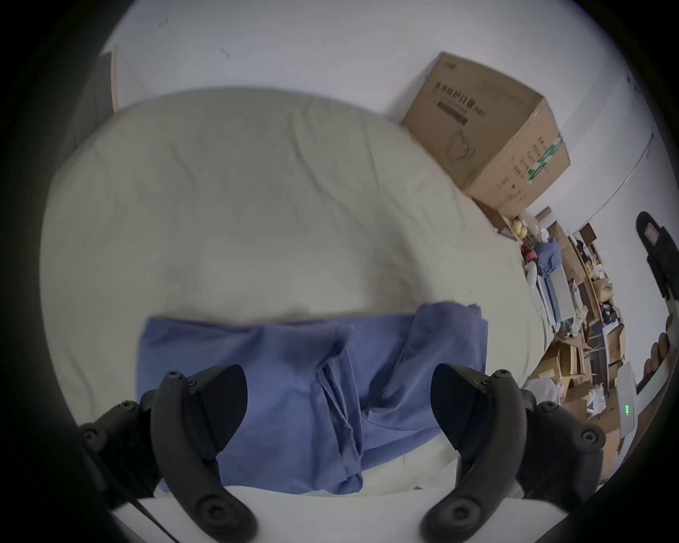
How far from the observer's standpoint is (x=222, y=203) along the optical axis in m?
0.232

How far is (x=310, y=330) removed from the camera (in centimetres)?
18.4

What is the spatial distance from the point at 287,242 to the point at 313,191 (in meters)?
0.111

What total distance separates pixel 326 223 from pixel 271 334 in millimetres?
169

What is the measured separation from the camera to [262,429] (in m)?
0.132

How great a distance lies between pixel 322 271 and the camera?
0.237 m

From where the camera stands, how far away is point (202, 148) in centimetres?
27.1

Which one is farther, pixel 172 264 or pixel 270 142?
pixel 270 142

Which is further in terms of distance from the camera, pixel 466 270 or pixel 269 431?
pixel 466 270

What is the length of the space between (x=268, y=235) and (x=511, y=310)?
0.535 metres

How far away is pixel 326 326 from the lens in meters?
0.193

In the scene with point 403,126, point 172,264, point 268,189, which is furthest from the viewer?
point 403,126

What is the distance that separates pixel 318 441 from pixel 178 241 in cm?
26.2

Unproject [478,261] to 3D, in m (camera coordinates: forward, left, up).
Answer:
(0.391, -0.319, 0.026)

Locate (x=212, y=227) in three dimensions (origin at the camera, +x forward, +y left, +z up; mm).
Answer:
(211, 158, 55)

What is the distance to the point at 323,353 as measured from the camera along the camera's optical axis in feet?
0.585

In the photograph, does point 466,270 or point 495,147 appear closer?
point 466,270

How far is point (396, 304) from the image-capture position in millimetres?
251

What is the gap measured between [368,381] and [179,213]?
306 mm

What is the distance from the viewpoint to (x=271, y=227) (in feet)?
0.791

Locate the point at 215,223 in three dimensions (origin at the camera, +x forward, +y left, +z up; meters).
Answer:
(0.215, 0.156, 0.061)

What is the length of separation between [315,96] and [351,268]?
0.854 metres

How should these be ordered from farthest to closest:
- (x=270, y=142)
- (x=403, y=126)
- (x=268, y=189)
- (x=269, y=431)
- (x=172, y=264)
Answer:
1. (x=403, y=126)
2. (x=270, y=142)
3. (x=268, y=189)
4. (x=172, y=264)
5. (x=269, y=431)
